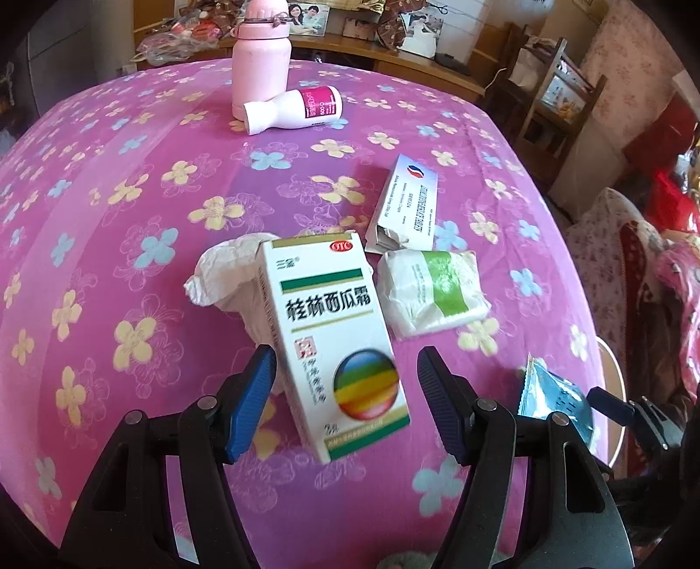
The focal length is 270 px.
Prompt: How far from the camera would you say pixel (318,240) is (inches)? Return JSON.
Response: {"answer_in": 4.9}

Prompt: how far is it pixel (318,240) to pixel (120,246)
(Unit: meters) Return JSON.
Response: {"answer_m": 0.173}

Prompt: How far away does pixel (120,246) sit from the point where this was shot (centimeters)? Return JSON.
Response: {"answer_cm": 15.8}

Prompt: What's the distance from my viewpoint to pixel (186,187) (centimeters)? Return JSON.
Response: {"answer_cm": 19.9}

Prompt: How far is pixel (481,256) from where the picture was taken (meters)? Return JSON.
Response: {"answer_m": 0.223}

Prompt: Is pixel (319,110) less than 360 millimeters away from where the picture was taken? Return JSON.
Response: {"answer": true}

